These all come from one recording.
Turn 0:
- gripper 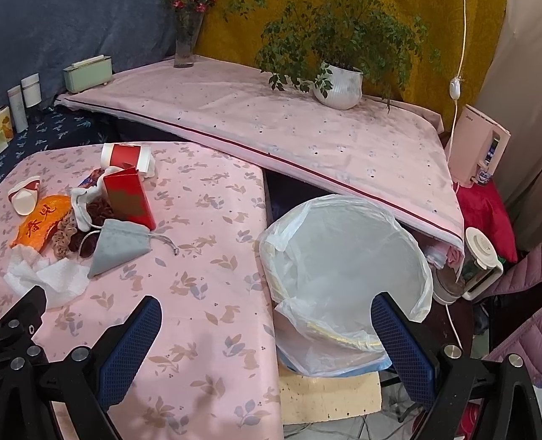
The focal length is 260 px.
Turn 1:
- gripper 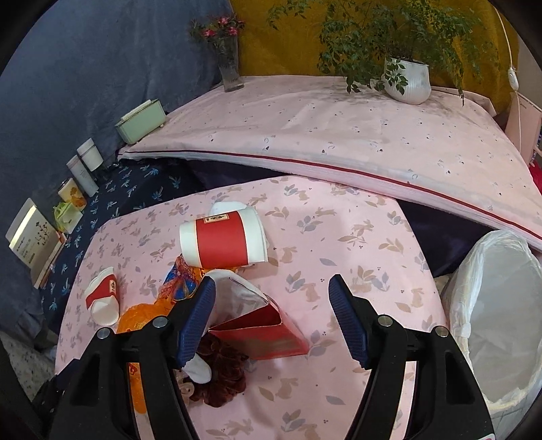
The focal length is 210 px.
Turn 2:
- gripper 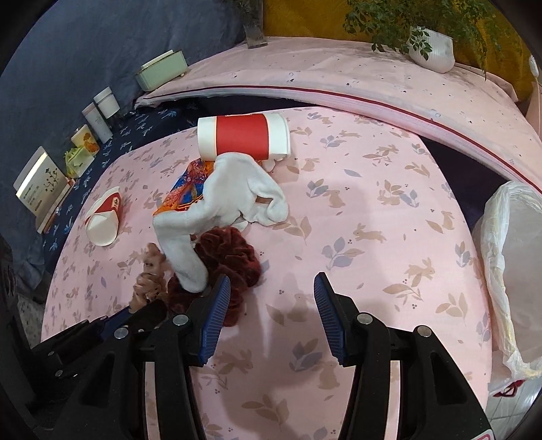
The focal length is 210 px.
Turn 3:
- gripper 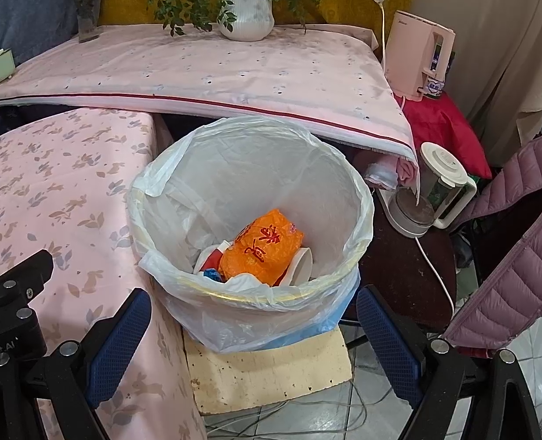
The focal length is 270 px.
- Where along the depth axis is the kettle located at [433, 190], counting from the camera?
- approx. 0.551 m
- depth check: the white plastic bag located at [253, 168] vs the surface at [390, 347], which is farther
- the white plastic bag located at [253, 168]
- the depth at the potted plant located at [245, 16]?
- approx. 0.562 m
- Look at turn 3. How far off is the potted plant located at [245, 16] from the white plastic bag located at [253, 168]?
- approx. 0.490 m
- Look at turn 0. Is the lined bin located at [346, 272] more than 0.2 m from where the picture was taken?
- yes
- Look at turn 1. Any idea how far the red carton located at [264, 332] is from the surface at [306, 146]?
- approx. 0.288 m
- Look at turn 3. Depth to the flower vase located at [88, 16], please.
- approx. 0.692 m
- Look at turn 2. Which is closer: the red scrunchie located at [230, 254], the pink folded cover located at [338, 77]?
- the red scrunchie
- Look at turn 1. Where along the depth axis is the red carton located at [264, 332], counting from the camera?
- approx. 0.122 m
